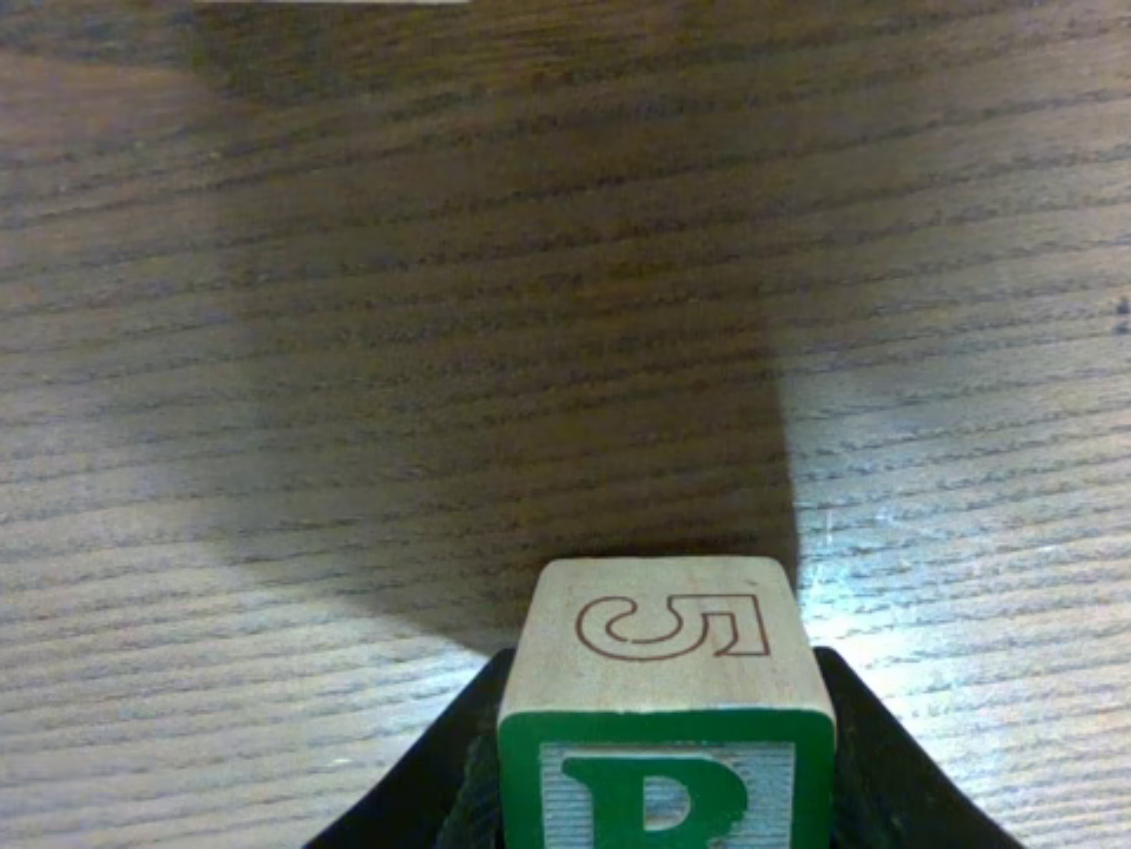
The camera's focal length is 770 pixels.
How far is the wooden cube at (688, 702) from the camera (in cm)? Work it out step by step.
Physical span ≈ 3.0 cm
Edges: (503, 702), (830, 702)
Span in the image = 830 - 503 = 327 px
Distance from the camera = focal length * physical span / span in the image = 770 * 3.0 / 327 = 7.1 cm
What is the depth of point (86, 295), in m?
0.080
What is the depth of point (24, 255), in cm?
7.9
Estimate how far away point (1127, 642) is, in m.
0.109
